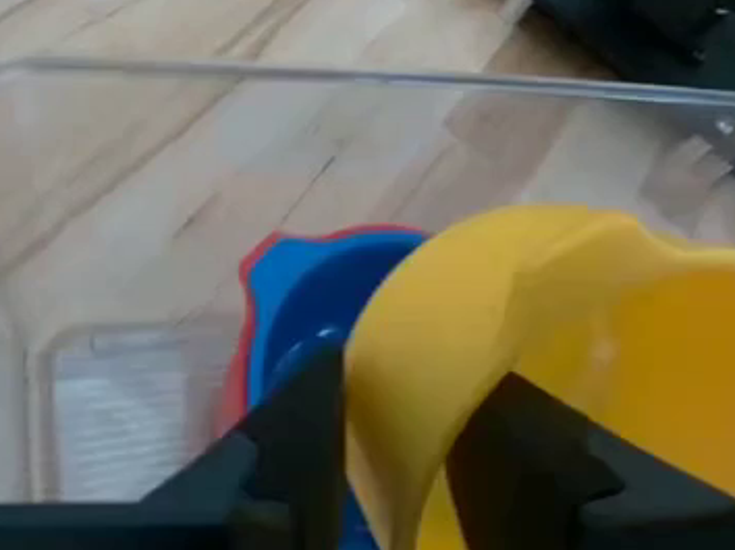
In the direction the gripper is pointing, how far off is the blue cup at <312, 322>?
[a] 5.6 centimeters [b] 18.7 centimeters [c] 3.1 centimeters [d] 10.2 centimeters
a
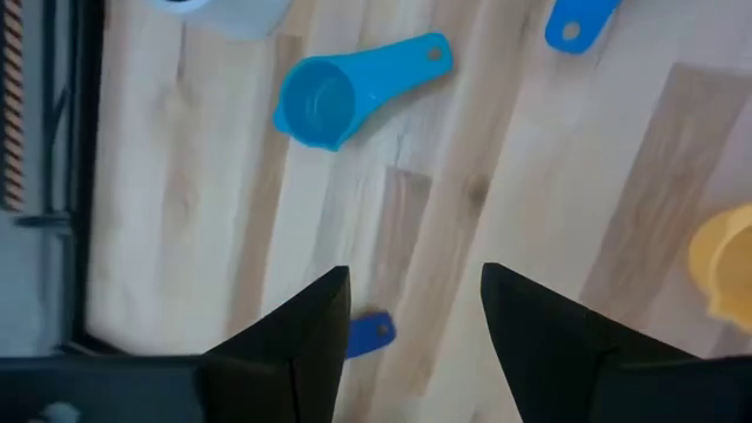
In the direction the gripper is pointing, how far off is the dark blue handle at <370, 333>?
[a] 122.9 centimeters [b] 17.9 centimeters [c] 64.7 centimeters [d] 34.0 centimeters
b
